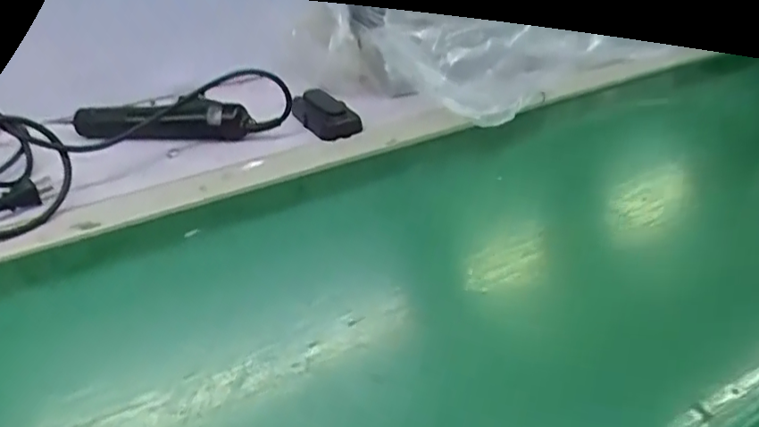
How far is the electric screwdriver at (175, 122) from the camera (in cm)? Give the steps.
Edge pixels: (72, 118), (252, 119)
Real size parallel to the image plane ≈ 20.4 cm
Size in pixels = √((252 − 72)² + (119 − 118)²) = 180 px
Focal length ≈ 560 px
Depth = focal length × real size ÷ size in pixels = 560 × 20.4 ÷ 180 = 63.5 cm
